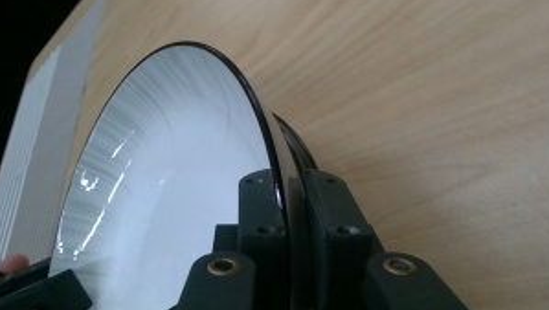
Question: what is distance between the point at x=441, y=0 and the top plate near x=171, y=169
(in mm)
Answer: They're about 137 millimeters apart.

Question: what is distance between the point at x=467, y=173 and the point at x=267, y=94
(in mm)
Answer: They're about 119 millimeters apart.

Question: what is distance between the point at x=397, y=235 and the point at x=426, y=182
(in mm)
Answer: They're about 22 millimeters apart.

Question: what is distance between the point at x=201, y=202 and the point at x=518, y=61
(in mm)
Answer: They're about 131 millimeters apart.

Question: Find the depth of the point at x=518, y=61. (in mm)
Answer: It's roughly 140 millimeters from the lens.

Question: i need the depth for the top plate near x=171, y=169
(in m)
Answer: It's 0.19 meters away.

